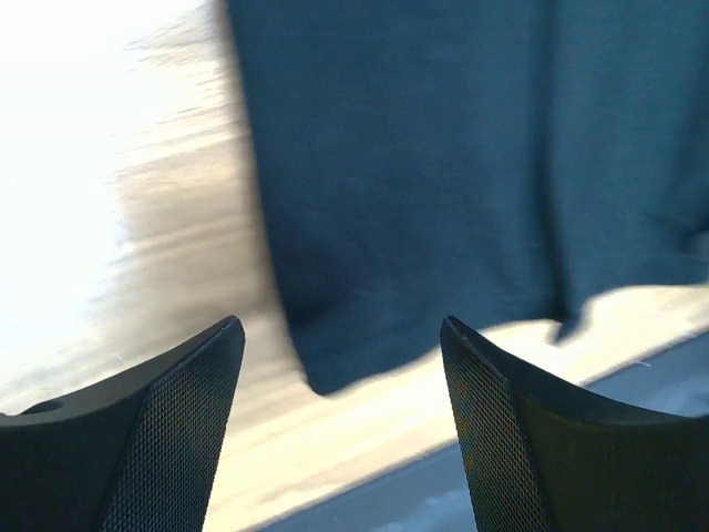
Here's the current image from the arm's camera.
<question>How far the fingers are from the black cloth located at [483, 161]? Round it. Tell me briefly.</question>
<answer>The black cloth sits 9 cm from the gripper's fingertips.</answer>
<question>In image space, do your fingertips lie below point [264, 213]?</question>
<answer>Yes.</answer>
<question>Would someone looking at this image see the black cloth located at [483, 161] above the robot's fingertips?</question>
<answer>Yes.</answer>
